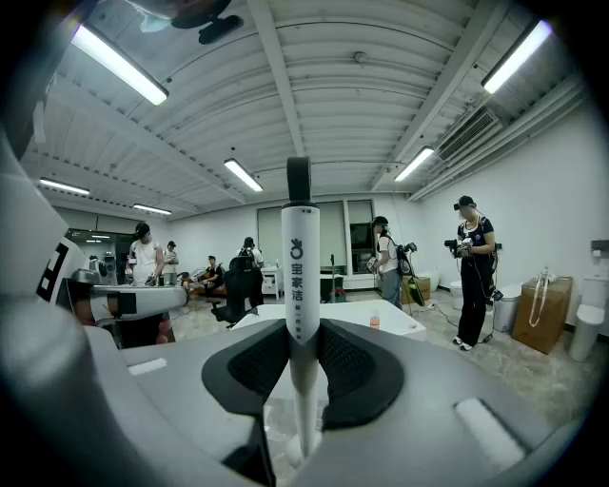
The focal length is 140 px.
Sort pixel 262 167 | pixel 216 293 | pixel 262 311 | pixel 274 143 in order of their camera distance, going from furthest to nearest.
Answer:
pixel 216 293
pixel 262 167
pixel 274 143
pixel 262 311

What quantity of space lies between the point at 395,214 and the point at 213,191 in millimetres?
4869

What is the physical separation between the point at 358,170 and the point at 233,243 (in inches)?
152.02

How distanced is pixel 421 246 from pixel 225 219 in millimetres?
5787

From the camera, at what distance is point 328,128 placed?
1703 millimetres

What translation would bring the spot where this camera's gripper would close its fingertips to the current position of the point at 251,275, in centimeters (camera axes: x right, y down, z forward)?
(-63.3, 31.6, 154.4)

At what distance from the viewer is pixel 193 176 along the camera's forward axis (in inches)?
93.41

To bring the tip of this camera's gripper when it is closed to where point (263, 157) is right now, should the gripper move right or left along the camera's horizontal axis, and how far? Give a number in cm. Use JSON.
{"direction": "left", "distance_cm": 72.8}

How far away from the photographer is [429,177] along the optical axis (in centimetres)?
267.8

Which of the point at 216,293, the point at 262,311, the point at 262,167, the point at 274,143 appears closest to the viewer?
the point at 262,311

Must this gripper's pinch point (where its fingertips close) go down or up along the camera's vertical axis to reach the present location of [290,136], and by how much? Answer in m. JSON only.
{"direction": "up", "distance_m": 1.655}

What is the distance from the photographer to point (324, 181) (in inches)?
130.23

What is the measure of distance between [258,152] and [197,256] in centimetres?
399.2

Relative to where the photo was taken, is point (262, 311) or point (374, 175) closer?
point (262, 311)

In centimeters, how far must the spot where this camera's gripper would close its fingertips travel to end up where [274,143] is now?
247.9

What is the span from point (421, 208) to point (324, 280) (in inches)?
134.96

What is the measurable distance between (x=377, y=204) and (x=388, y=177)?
809 mm

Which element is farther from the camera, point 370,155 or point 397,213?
point 397,213

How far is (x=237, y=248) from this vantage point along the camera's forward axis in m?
4.039

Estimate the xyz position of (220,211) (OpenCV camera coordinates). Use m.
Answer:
(-2.688, -1.056, 4.126)

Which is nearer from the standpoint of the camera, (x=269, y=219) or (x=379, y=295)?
(x=379, y=295)

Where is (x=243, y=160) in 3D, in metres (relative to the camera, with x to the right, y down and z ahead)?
(-1.103, -1.513, 2.236)

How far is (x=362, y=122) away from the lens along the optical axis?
5.047ft

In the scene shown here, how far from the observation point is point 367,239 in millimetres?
3776

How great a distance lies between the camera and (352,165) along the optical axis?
2.632 meters

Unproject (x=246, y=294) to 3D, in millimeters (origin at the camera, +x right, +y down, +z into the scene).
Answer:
(-695, 596, 1606)

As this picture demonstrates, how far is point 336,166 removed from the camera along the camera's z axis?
2.704 m
